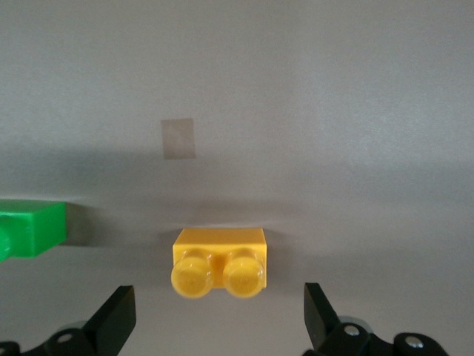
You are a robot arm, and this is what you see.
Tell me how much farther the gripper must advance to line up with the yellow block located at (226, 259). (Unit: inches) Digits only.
1.0
